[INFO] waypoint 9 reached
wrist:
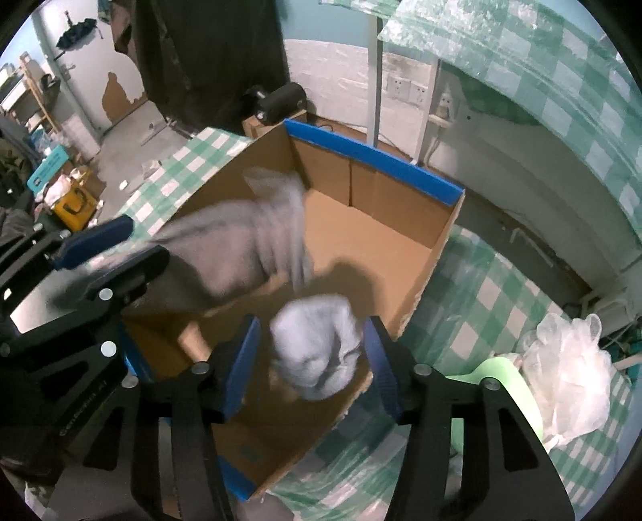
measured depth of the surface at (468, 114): 52 cm.
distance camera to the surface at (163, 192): 36 cm.
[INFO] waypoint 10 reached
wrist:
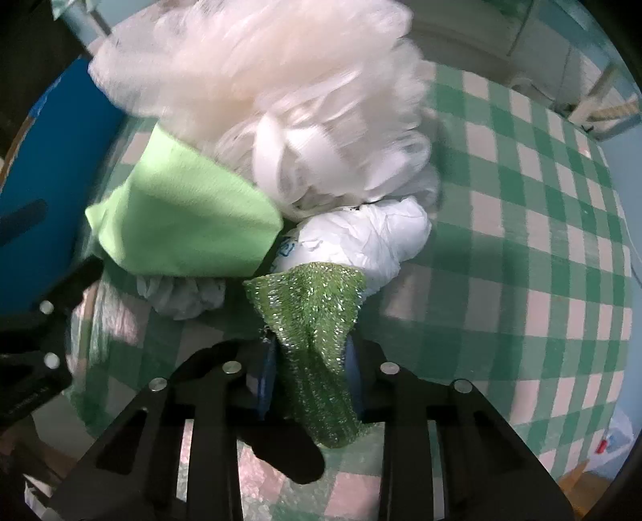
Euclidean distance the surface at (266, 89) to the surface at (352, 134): 3 cm.
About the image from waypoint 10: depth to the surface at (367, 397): 7 cm.
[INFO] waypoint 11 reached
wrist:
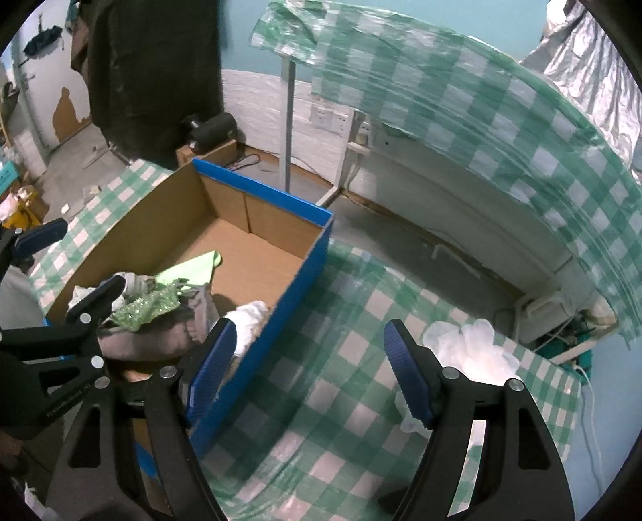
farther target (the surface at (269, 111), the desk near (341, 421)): The surface at (269, 111).
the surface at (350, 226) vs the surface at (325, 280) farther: The surface at (350, 226).
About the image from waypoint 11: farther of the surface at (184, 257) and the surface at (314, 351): The surface at (184, 257).
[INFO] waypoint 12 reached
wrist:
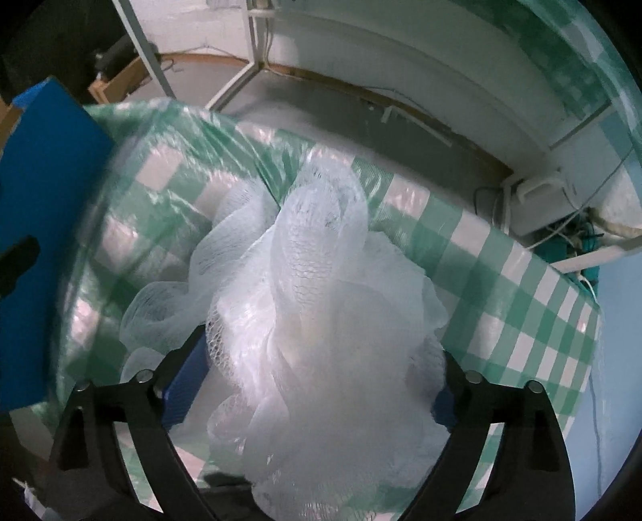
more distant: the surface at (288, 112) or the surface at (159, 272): The surface at (288, 112).
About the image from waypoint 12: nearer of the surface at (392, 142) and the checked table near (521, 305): The checked table near (521, 305).
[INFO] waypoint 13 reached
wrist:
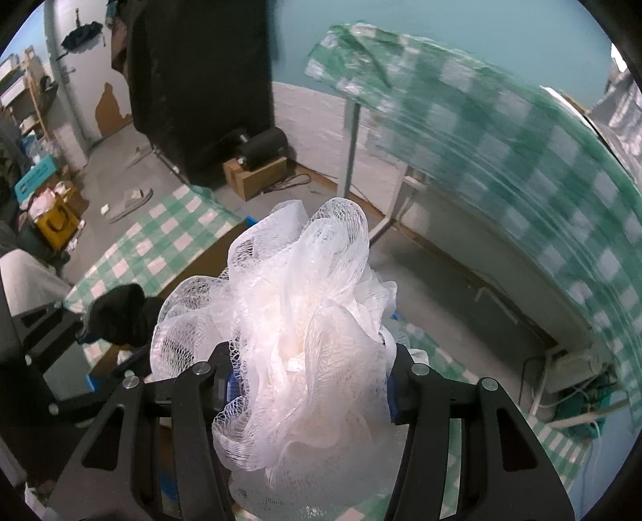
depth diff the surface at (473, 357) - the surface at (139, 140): -67 cm.
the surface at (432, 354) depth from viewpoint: 29 cm.
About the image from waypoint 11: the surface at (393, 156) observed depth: 72 cm.
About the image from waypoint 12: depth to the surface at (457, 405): 6 cm.
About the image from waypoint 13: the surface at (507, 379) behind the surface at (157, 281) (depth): 23 cm.
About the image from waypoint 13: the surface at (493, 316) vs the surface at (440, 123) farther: The surface at (493, 316).
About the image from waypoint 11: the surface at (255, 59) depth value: 65 cm.
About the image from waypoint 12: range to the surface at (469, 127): 53 cm.
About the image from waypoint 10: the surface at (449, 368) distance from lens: 12 cm.
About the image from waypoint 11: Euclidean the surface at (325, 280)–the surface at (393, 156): 59 cm.
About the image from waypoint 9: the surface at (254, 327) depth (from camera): 10 cm.
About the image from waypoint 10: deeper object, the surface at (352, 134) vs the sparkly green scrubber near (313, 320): The sparkly green scrubber near (313, 320).
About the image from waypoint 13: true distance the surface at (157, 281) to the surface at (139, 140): 163 cm.
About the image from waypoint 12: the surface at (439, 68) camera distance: 41 cm.
